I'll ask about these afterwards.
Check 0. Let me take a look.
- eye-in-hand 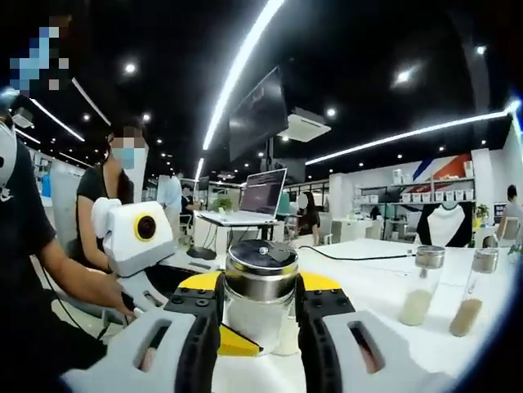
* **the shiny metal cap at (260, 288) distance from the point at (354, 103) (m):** 3.52
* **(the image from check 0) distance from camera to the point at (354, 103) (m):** 2.55
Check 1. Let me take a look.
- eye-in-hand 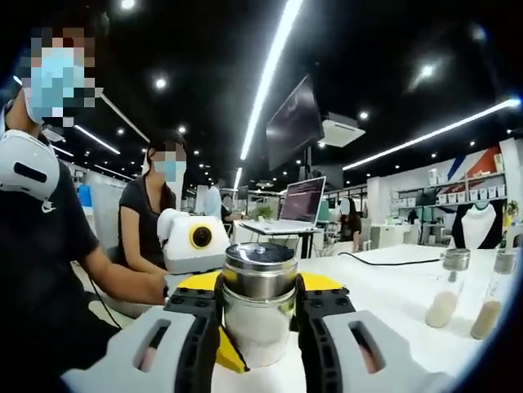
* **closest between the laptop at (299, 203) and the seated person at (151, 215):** seated person
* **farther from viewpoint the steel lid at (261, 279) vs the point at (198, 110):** point at (198, 110)
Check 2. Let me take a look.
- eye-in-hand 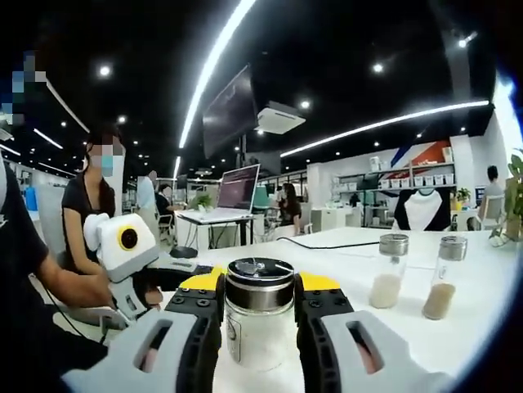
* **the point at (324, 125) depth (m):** 3.91
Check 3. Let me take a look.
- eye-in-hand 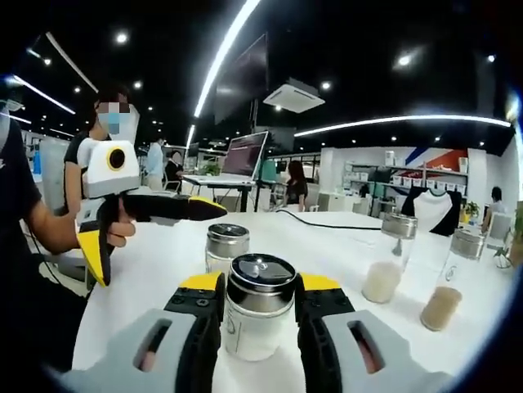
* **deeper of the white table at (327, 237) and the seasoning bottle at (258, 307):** white table
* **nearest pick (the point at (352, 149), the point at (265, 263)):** point at (265, 263)
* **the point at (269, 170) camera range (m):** 1.97
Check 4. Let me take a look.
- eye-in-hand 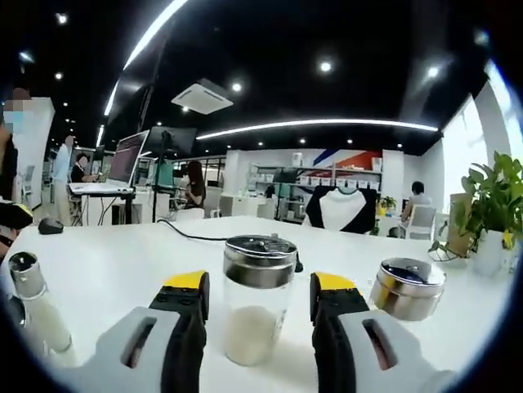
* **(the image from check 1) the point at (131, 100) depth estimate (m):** 2.45
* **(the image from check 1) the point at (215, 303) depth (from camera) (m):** 0.07
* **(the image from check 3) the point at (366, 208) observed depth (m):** 3.56
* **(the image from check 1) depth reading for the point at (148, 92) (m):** 2.37
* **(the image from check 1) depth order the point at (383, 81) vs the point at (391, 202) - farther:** point at (391, 202)
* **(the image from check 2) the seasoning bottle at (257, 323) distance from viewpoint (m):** 0.08
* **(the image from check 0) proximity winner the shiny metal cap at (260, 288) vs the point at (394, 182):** shiny metal cap at (260, 288)
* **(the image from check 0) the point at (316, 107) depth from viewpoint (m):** 2.95
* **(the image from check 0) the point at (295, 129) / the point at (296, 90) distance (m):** 0.82
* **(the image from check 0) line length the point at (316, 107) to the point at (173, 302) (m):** 3.58
